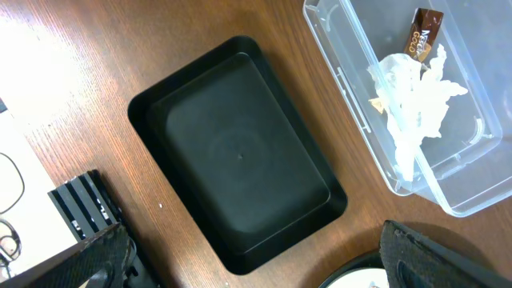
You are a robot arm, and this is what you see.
[INFO] the shallow black tray at (216, 120) lateral displacement from the jaws: 6 centimeters to the left.
[INFO] end effector approach offset of the shallow black tray at (216, 120): 27 centimeters.
